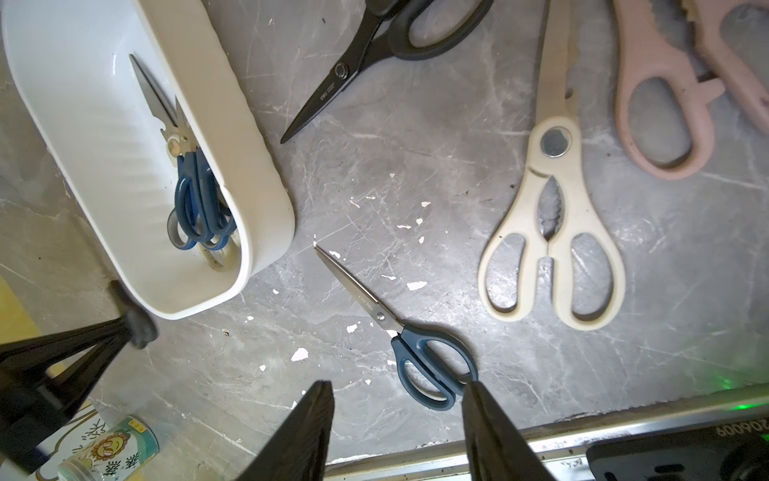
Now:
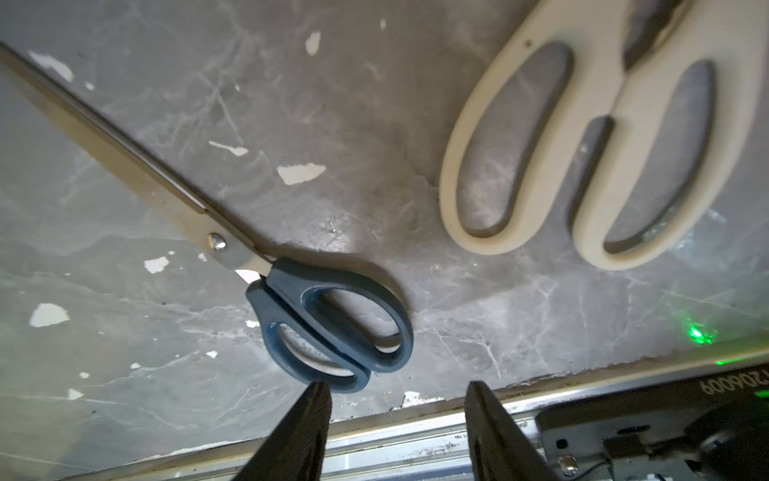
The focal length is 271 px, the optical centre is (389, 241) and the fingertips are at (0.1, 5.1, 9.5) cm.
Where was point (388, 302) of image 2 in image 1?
[461, 349]
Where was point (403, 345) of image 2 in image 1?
[472, 378]
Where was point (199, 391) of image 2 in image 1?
[357, 408]
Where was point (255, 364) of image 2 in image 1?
[389, 390]
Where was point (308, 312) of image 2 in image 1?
[421, 354]
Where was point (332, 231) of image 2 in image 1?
[430, 311]
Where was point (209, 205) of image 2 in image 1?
[378, 300]
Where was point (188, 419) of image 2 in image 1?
[347, 431]
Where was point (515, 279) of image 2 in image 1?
[533, 337]
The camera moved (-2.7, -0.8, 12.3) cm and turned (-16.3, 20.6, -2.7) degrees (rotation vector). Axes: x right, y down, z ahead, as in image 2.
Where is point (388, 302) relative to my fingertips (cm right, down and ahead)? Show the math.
Match in image 1: (461, 349)
Lens distortion: small, but non-square pixels can throw off triangulation
Depth ~ 11.5 cm
Right of the camera ~ 0.0 cm
Down from the camera ~ 2.4 cm
From the fingertips = (right, down, depth) - fingertips = (0.0, 2.4, 11.5) - (0.1, 5.1, 9.5) = (-0.1, -2.7, 2.0) cm
Is that point where the fingertips would close? no
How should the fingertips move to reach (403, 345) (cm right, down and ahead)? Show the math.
Match in image 1: (472, 378)
Lens distortion: small, but non-square pixels can throw off triangulation
Depth ~ 12.6 cm
Right of the camera ~ 0.7 cm
Down from the camera ~ 4.5 cm
From the fingertips = (right, down, depth) - fingertips = (0.7, 4.5, 12.6) - (0.1, 5.1, 9.5) = (0.6, -0.6, 3.1) cm
Is that point where the fingertips would close? no
